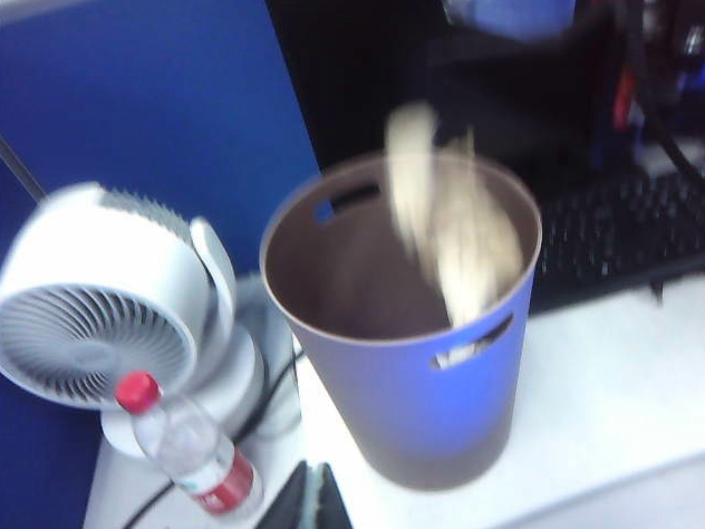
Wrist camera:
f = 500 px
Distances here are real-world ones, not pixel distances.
Compute the norm of the vector from point (170, 364) to point (633, 454).

Just about 46.6 cm.

Depth estimate for point (571, 78), please.

Depth: 52.4 cm.

At what distance from the camera does point (335, 512) appear?

Roughly 8.1 cm from the viewpoint.

How far does the camera sit from point (650, 318)?

56.4 cm.

How much greater is the camera distance to point (627, 311) than to point (633, 454)?

Close to 10.4 cm.

From point (247, 484), how far is point (571, 78)?

They're about 54.5 cm apart.

